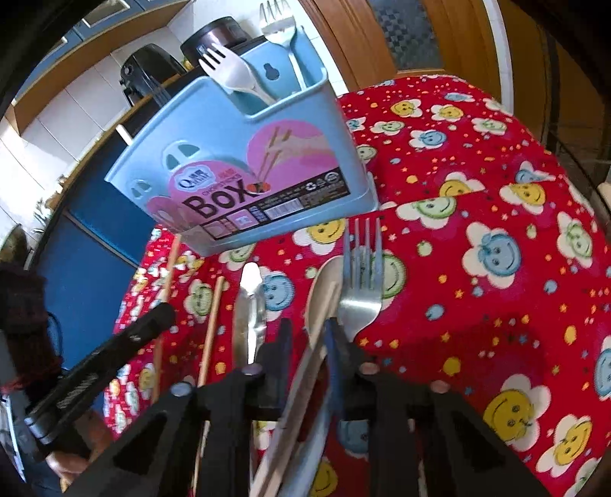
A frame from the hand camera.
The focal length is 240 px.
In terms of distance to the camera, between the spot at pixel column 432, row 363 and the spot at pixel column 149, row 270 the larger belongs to the spot at pixel column 149, row 270.
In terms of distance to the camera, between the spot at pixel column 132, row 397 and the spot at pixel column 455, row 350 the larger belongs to the spot at pixel column 132, row 397.
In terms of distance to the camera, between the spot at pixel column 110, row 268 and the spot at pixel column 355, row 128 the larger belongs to the spot at pixel column 110, row 268.
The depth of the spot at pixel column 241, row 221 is 172 mm.
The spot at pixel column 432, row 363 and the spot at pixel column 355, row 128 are 256 mm apart.
